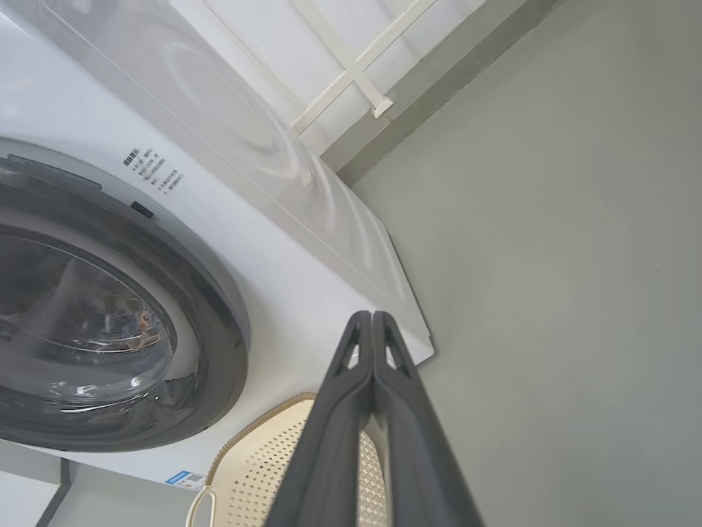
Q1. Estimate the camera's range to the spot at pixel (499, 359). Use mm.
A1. 475 mm

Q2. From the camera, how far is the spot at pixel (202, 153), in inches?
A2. 13.4 in

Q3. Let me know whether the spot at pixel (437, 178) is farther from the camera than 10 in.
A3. yep

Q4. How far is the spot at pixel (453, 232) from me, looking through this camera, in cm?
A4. 67.7 cm

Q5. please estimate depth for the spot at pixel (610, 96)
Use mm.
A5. 588 mm

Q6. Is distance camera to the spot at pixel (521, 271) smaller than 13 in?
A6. nope

